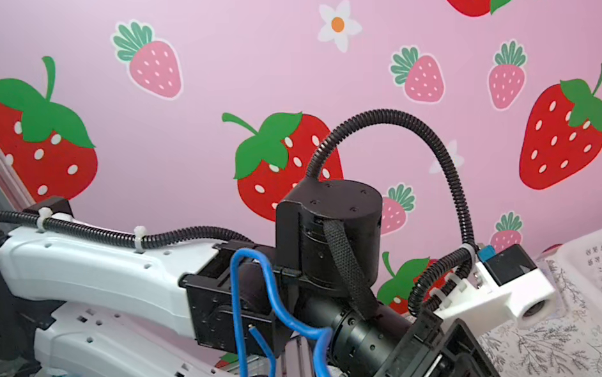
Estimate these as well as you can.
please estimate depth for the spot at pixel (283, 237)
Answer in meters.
0.303 meters
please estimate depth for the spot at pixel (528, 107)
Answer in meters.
0.686 meters
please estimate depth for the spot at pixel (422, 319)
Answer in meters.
0.244 meters
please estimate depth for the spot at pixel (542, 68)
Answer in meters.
0.672 meters
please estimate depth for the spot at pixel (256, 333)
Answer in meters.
0.315 meters
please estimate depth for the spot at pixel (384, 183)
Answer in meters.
0.705 meters
